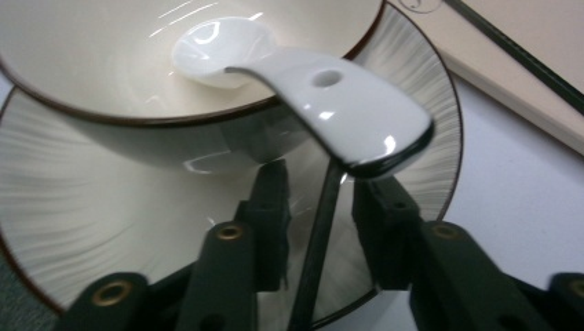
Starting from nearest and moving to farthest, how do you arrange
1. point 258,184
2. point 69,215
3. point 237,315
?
point 237,315
point 258,184
point 69,215

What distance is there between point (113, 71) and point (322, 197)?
95 millimetres

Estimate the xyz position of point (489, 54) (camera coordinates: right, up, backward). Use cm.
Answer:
(11.4, 6.4, -17.1)

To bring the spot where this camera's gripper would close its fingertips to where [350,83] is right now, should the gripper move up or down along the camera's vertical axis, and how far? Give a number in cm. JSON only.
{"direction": "up", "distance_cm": 2.2}

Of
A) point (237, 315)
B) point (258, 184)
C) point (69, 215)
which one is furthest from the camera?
point (69, 215)

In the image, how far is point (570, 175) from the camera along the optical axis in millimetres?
139

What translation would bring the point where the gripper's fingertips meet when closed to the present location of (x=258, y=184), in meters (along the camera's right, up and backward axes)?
(-0.019, 0.002, 0.030)

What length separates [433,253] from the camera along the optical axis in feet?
0.195

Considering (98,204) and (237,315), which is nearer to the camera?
(237,315)

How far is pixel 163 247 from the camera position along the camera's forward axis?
0.117m

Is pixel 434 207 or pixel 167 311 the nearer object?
pixel 167 311

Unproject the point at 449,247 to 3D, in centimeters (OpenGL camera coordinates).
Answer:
(3.2, -1.7, -6.1)

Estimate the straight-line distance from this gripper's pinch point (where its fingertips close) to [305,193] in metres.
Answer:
0.015

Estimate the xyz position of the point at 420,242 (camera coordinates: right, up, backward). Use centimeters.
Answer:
(2.8, -1.6, -6.4)

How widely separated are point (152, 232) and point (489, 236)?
0.141 m

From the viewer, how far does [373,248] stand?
7.5cm

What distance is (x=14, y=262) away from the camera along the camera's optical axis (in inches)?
3.66

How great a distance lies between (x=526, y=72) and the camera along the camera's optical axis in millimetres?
165

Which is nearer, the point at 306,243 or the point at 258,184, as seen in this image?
the point at 258,184

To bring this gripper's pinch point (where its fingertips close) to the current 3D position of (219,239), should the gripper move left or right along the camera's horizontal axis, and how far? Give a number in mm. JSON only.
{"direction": "left", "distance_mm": 25}

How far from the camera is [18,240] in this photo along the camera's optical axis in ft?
0.323

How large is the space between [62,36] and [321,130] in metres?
0.101

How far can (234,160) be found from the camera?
84 mm

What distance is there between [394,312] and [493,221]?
6.0cm

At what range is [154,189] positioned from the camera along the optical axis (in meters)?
0.129

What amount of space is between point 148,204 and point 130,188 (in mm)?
12

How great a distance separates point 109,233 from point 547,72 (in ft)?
0.753
